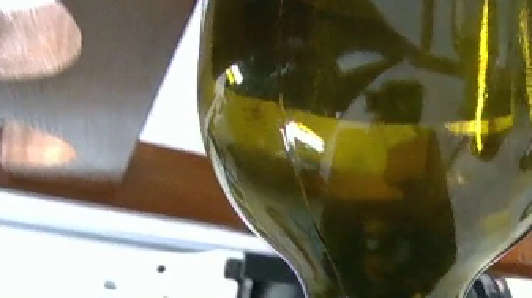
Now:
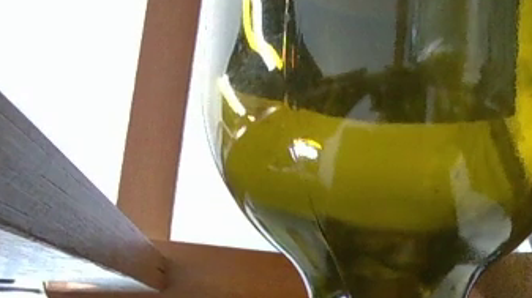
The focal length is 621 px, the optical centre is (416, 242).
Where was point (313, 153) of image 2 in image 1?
moved
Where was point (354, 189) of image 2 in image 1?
moved
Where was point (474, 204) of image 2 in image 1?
moved
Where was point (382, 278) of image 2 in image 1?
moved
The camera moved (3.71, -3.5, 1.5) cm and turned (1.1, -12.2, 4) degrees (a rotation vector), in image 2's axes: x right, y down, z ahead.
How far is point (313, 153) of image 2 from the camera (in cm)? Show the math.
Match in image 1: it moved, so can't triangulate
Depth by eye: about 9.3 cm
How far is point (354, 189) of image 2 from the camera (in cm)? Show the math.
Match in image 1: it moved, so can't triangulate
Depth by eye: about 9.4 cm
